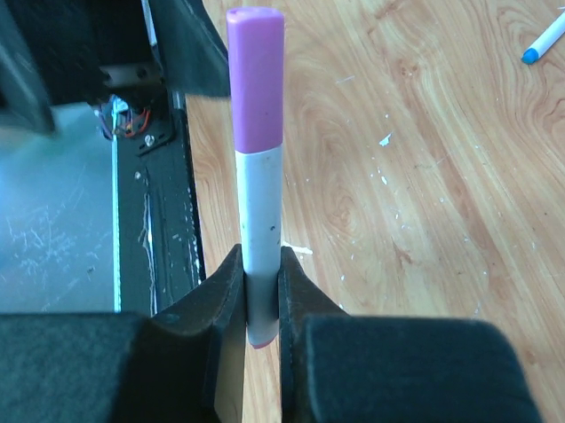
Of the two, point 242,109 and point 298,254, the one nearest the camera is point 242,109.
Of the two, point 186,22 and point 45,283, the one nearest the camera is point 186,22.
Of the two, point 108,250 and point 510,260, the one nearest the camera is point 510,260.
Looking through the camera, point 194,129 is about 46 cm away.
